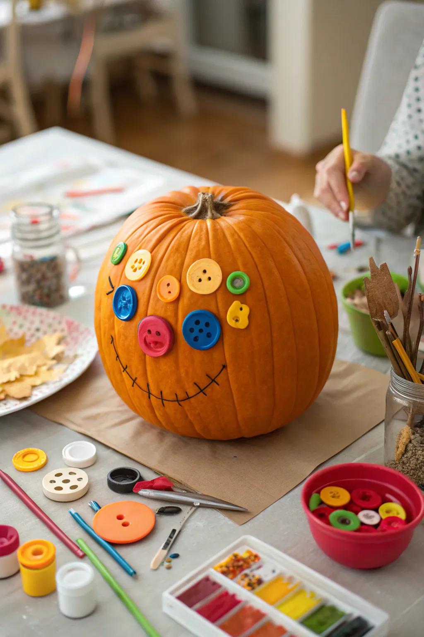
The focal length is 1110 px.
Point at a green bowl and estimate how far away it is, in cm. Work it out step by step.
Pixel: (363, 318)
Edge pixels: (362, 350), (369, 273)
Apparent size = sqrt((369 - 362)^2 + (350 - 273)^2) = 77 px
Physical size ≈ 9.0 cm
Depth = focal length * physical size / apparent size = 1110 * 9.0 / 77 = 129.7 cm
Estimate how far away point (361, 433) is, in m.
1.172
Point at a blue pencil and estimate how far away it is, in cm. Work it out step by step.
Pixel: (102, 543)
Edge pixels: (69, 509), (134, 575)
Apparent size = sqrt((134 - 69)^2 + (575 - 509)^2) = 93 px
Physical size ≈ 8.5 cm
Depth = focal length * physical size / apparent size = 1110 * 8.5 / 93 = 101.5 cm
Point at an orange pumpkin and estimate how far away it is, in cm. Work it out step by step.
Pixel: (236, 358)
Edge pixels: (173, 192), (257, 434)
Apparent size = sqrt((257 - 173)^2 + (434 - 192)^2) = 256 px
Physical size ≈ 25.8 cm
Depth = focal length * physical size / apparent size = 1110 * 25.8 / 256 = 111.9 cm
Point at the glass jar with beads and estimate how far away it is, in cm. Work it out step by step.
Pixel: (38, 255)
Edge pixels: (33, 203), (46, 306)
Apparent size = sqrt((46 - 33)^2 + (306 - 203)^2) = 104 px
Physical size ≈ 13.2 cm
Depth = focal length * physical size / apparent size = 1110 * 13.2 / 104 = 140.9 cm
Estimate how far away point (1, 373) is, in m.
1.245
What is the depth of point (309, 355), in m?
1.130
